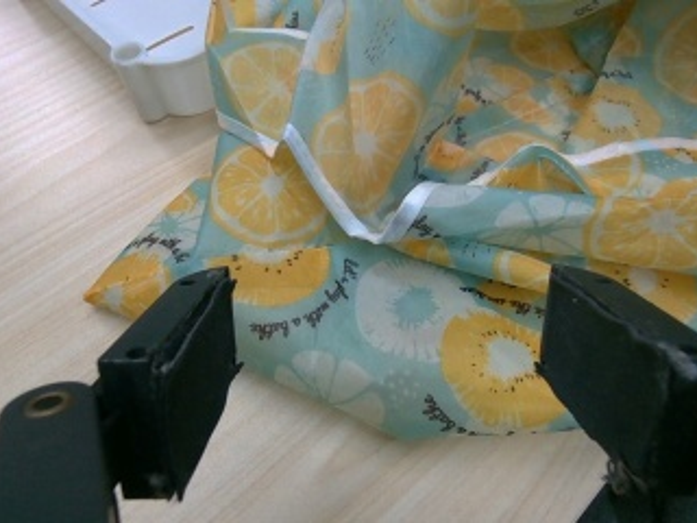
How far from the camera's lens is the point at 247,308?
0.164m

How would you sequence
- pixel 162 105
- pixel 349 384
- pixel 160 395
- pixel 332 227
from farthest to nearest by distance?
pixel 162 105, pixel 332 227, pixel 349 384, pixel 160 395

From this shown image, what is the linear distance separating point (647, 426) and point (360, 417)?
0.338 feet

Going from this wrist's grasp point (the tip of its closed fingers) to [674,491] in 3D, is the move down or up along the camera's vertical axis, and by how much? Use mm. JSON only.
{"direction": "down", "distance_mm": 25}

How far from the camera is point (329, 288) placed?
0.170 meters

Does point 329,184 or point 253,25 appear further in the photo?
point 253,25

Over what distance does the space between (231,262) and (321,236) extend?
0.035 m

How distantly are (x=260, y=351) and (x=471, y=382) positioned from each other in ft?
0.234

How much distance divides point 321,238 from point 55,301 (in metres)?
0.112

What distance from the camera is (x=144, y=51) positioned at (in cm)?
21.6

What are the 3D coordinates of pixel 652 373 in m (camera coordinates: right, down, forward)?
(0.043, 0.016, 0.066)

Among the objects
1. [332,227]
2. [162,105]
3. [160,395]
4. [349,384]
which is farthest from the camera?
[162,105]

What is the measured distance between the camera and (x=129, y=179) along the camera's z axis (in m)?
0.223

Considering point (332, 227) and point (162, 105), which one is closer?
point (332, 227)

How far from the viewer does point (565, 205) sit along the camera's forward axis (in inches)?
6.58

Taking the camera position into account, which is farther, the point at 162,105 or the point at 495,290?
the point at 162,105

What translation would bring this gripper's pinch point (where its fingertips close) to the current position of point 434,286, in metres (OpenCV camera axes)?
(0.021, 0.002, 0.063)

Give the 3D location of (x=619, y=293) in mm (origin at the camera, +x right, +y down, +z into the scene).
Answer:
(49, 6, 85)

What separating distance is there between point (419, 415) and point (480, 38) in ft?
0.717

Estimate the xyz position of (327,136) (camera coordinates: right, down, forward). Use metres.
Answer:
(-0.008, -0.048, 0.183)

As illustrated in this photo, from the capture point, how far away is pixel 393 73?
171 mm

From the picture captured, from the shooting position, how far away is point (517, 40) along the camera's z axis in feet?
0.892

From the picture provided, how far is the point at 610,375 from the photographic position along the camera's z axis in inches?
2.98

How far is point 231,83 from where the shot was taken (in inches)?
7.85

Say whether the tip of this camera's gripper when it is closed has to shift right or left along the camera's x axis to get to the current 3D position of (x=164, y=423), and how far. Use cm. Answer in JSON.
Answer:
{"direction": "left", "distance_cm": 3.7}

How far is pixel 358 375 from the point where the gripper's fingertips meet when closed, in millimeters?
52

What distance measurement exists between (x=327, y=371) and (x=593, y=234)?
0.107 m
